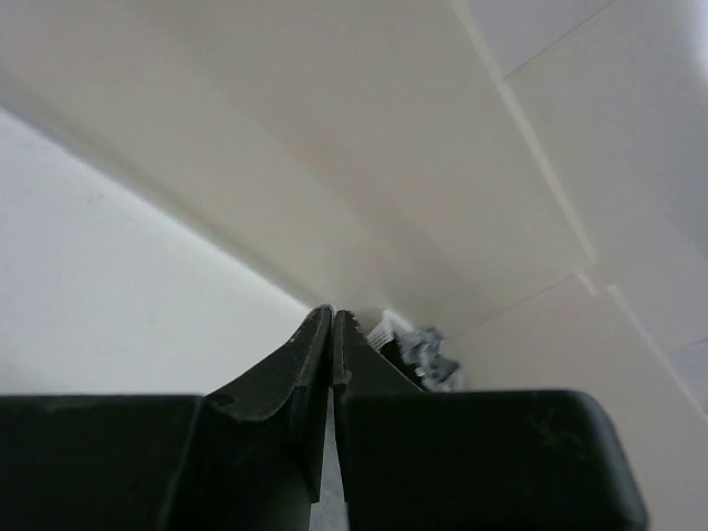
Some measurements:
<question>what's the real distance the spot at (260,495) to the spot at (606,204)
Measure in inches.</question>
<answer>37.7 in</answer>
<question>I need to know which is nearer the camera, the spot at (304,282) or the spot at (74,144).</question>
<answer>The spot at (74,144)</answer>
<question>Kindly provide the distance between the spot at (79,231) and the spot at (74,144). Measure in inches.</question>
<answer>6.4 in</answer>
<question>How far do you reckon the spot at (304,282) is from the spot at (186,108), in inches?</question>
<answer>16.6 in</answer>
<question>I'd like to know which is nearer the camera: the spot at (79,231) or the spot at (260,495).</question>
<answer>The spot at (260,495)</answer>
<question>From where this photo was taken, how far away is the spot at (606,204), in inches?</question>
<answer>33.0 in</answer>
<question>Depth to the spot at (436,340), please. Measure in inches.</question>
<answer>43.1 in</answer>
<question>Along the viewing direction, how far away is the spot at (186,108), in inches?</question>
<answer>24.5 in</answer>
